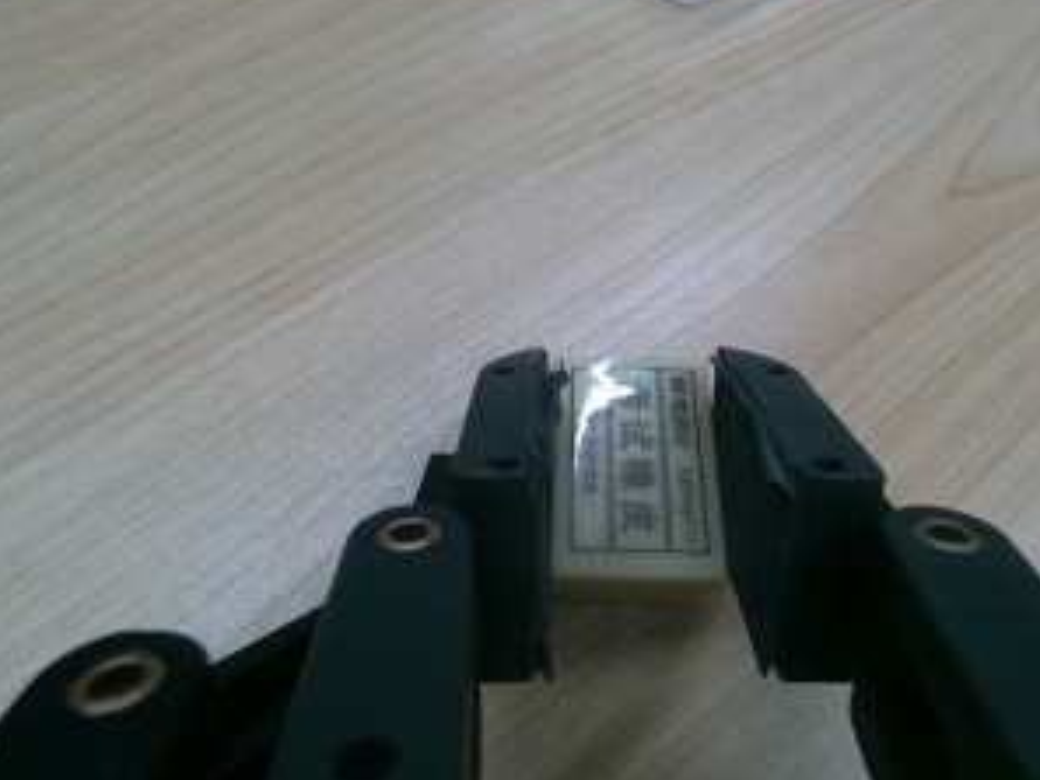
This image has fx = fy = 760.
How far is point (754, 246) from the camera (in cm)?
13.9
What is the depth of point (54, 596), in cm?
10.3
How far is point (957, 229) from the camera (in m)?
0.142
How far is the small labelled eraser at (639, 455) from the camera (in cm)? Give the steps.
Actual size ≈ 3.0 cm
Edges: (639, 362), (639, 596)
Size in pixels = 596 − 362 = 234 px
Distance from the camera = focal length × actual size ÷ size in pixels = 760 × 3.0 ÷ 234 = 9.7 cm
